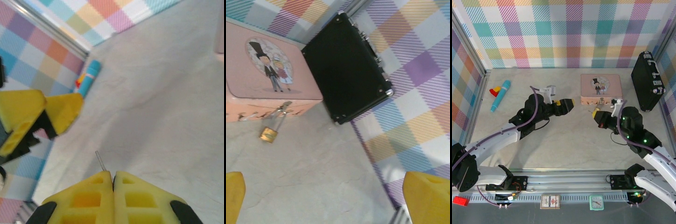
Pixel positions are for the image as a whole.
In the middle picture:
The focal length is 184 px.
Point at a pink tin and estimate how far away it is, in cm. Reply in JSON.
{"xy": [246, 70], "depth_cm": 32.4}
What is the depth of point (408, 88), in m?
0.632
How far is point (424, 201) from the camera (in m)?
0.078
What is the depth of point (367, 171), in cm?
61.7
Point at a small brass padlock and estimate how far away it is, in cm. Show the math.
Pixel: (269, 134)
Endpoints: (265, 140), (289, 101)
Size in the image = √((289 - 265)² + (140 - 101)²) = 46 px
Actual size ≈ 9.4 cm
Distance from the camera = focal length × actual size / size in the image = 184 × 9.4 / 46 = 37.6 cm
